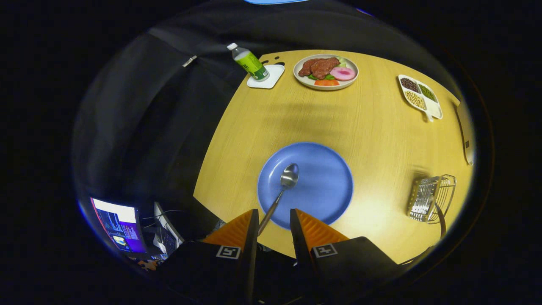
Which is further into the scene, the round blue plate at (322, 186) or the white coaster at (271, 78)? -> white coaster
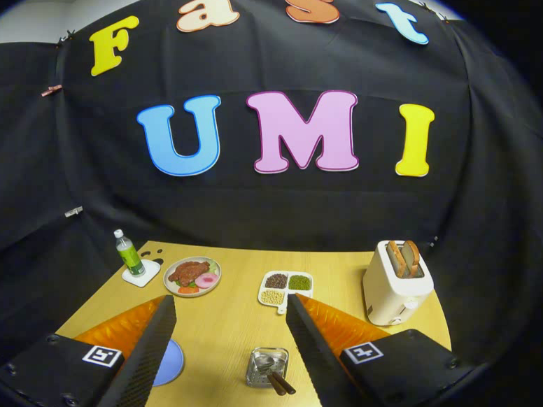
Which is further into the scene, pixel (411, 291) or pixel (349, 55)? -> pixel (349, 55)
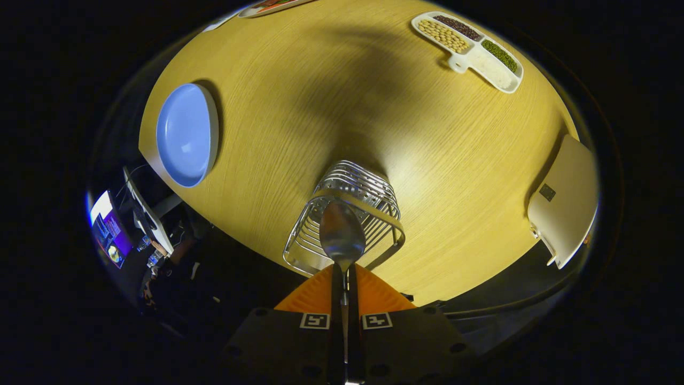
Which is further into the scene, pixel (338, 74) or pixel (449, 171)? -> pixel (449, 171)
